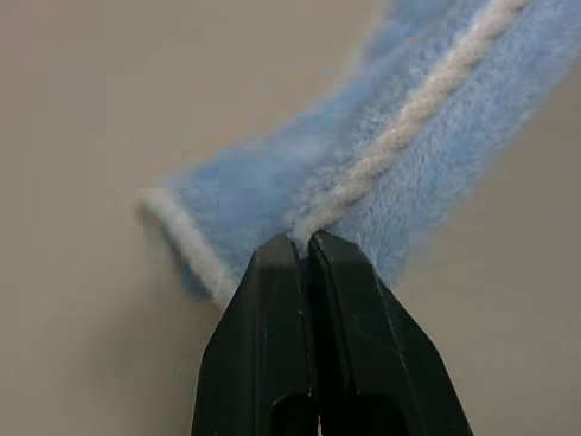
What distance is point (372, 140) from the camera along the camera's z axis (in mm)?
103

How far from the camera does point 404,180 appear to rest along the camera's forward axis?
10.4cm

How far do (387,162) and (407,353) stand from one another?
0.05 metres

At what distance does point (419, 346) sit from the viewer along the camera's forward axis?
0.222 feet

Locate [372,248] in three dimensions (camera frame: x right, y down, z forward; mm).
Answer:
(18, 7, 103)

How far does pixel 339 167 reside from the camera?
104 millimetres

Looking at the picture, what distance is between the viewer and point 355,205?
101 mm

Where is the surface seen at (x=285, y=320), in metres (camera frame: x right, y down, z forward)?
(-0.001, 0.015, 0.067)

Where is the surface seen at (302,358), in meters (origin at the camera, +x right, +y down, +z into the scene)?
(0.002, 0.018, 0.061)

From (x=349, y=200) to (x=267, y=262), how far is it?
0.03 m

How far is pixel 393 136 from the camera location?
102 millimetres

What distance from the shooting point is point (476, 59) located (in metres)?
0.11

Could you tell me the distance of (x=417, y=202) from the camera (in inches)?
4.18

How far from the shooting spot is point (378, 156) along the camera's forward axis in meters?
0.10
